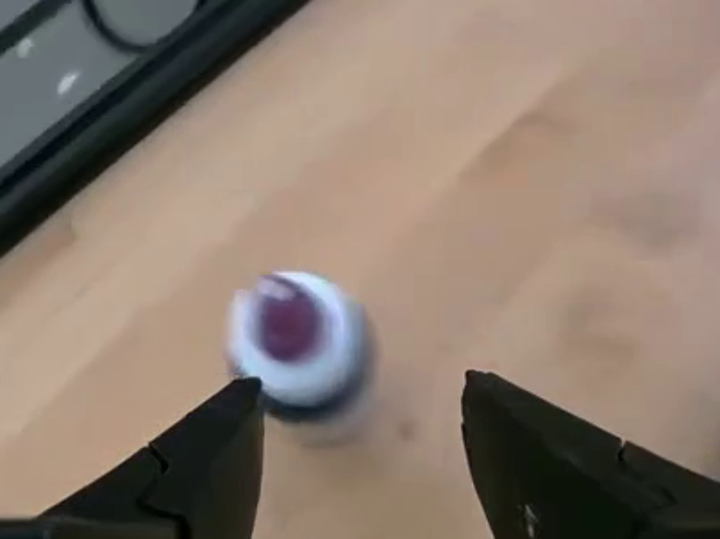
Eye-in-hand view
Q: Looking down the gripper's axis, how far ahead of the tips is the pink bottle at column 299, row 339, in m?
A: 0.029
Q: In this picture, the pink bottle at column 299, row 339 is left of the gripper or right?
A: left
